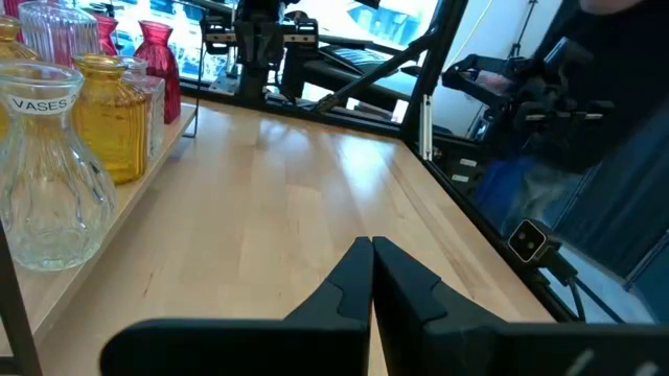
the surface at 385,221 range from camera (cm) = 44.0
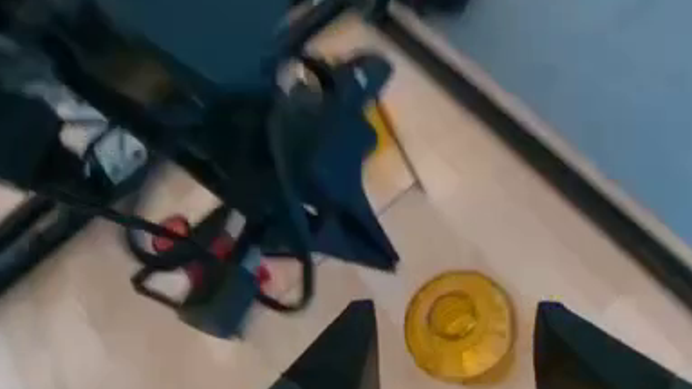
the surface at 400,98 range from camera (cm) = 61.1
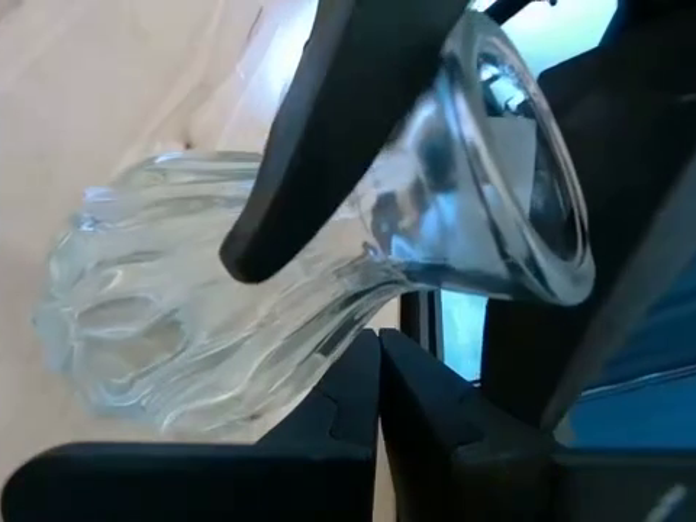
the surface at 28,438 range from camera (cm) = 10.3
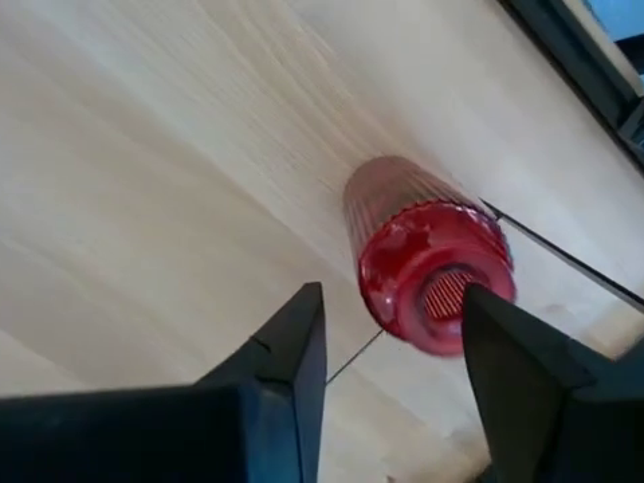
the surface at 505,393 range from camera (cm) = 7.8
